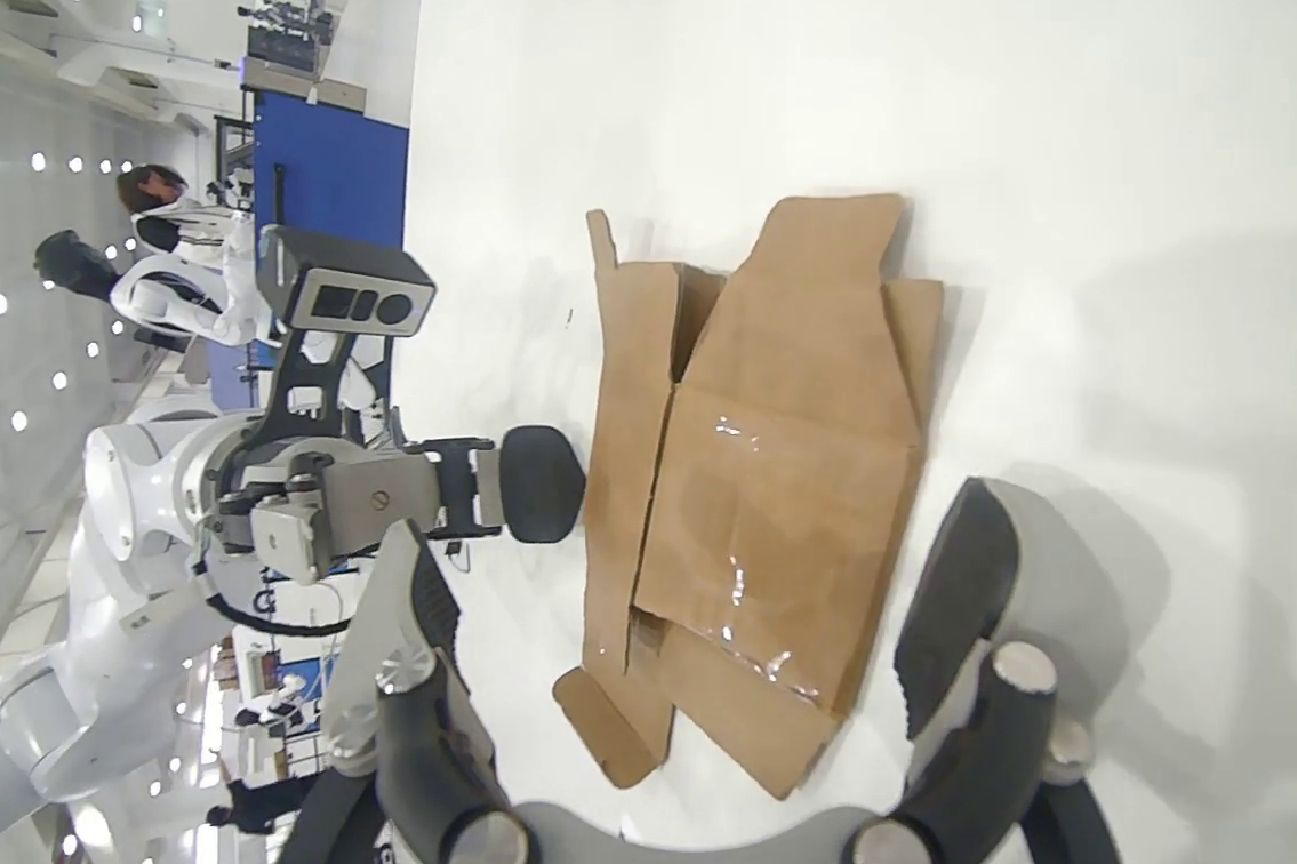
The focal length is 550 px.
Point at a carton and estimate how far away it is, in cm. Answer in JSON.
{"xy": [766, 402], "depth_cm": 14.6}
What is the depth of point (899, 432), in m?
0.127
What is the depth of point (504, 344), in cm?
35.2
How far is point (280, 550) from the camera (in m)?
0.210
